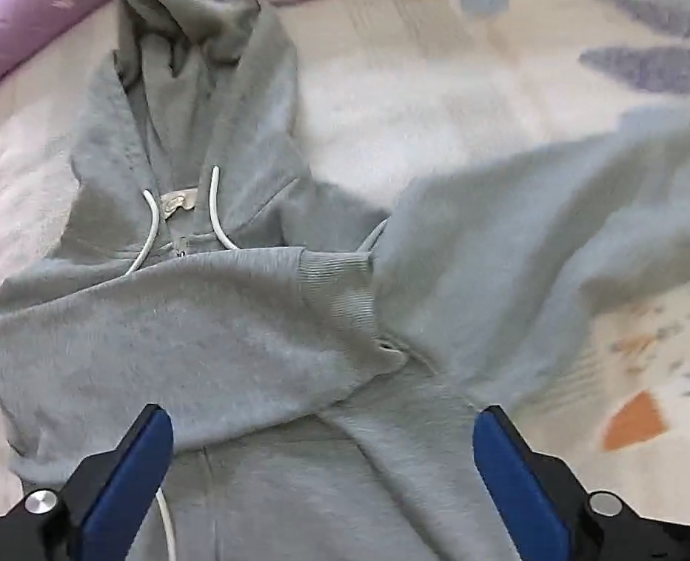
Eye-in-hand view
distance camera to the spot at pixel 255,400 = 31.9 cm
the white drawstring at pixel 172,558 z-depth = 29.2 cm
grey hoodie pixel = 187,328
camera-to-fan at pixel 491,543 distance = not found
